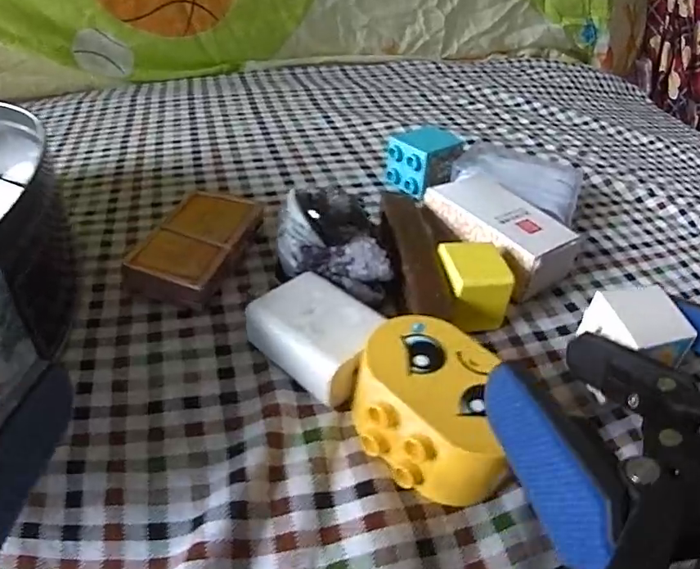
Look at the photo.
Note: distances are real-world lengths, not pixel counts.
<question>Tell me how far it is between point x=355, y=156 and point x=40, y=115.</question>
<answer>about 12.0 inches</answer>
<question>Tell me how far it is between point x=470, y=133 and point x=666, y=426.</question>
<answer>about 12.6 inches</answer>
<question>Tell me how far it is between point x=433, y=245 and point x=365, y=291.</question>
<answer>about 1.5 inches</answer>
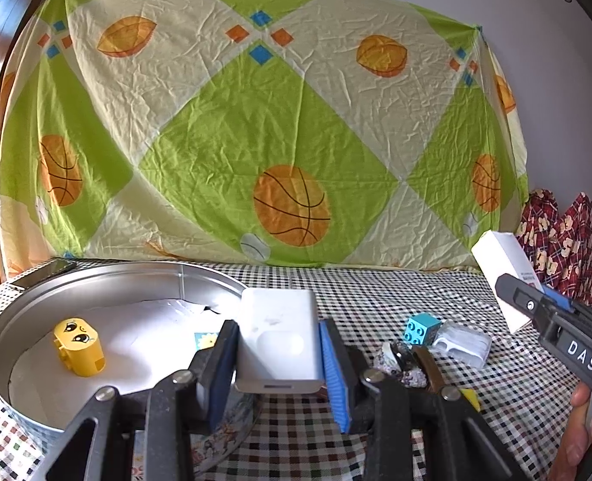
<question>Tell me how far it is between point x=369, y=226 and the blue studded cube at x=422, y=328.</question>
<answer>about 11.7 inches</answer>
<question>Tell me how far it is between the round metal tin at x=114, y=280 and the white power bank at x=279, y=344.</question>
<answer>about 11.3 inches</answer>
<question>Tell me how far it is between the patterned sheet at x=264, y=138 and point x=398, y=168.</question>
<answer>about 11.3 inches</answer>
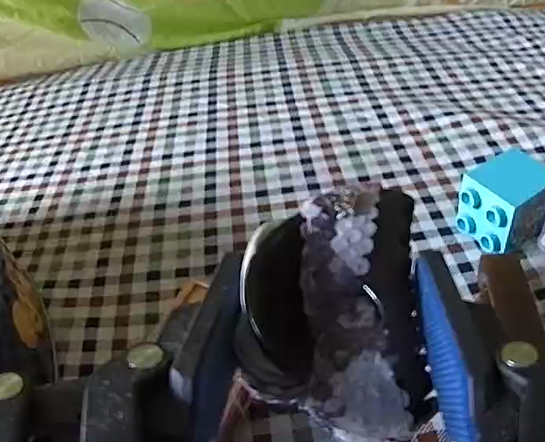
<question>Tell me how far it is between point x=186, y=271 and point x=496, y=384.</question>
<answer>about 6.4 inches</answer>
<question>Tell me how far it is between point x=445, y=216 and point x=475, y=1.</question>
<answer>about 12.2 inches</answer>
<question>Tell me how far it is between point x=7, y=367 and point x=496, y=360.</question>
<answer>about 5.7 inches</answer>
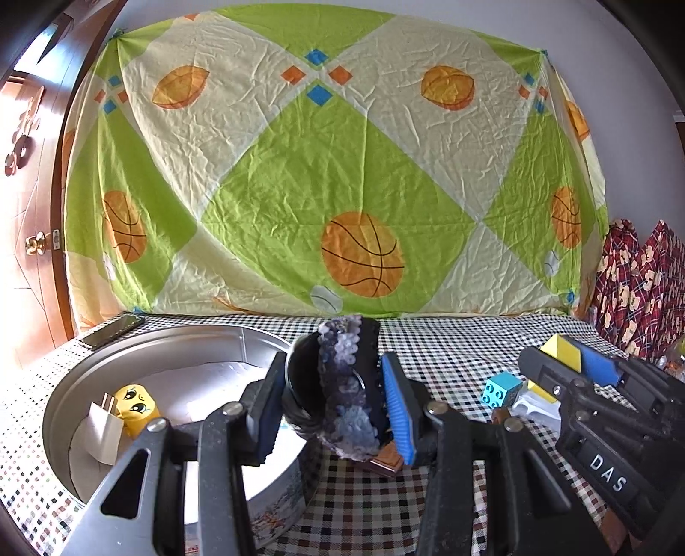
<question>Tell me how far it is between the yellow face block at x=135, y=404 and the black phone at x=114, y=332.</question>
<answer>about 12.6 inches</answer>
<question>Tell me how far it is between the basketball-print sheet at x=343, y=171 and the teal studded brick at x=501, y=387.</question>
<answer>about 15.9 inches</answer>
<question>Tell me how far it is between point x=170, y=148 and the round metal tin at x=171, y=342.</question>
<answer>about 14.9 inches</answer>
